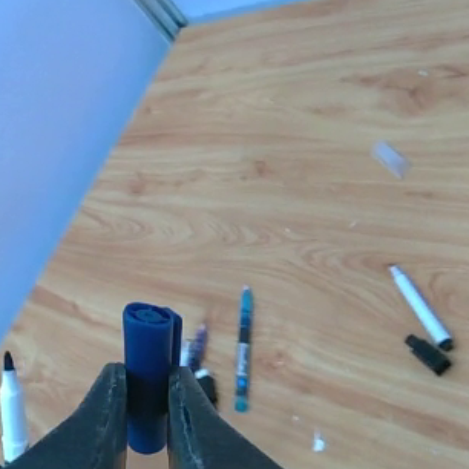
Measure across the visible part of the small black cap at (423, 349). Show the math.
Real span ≈ 3.5 cm
Opposite edges: (408, 336), (447, 370)
Apparent span = √((447 − 408)² + (370 − 336)²) = 52 px
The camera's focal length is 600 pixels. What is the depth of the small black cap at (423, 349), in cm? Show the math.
Distance from the camera = focal length × real span ÷ apparent span = 600 × 3.5 ÷ 52 = 40.4 cm
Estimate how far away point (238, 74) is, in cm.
72.7
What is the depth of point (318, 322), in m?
0.483
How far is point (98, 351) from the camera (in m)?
0.647
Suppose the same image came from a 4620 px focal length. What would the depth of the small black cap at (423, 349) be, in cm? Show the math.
Distance from the camera = focal length × real span ÷ apparent span = 4620 × 3.5 ÷ 52 = 311.0 cm
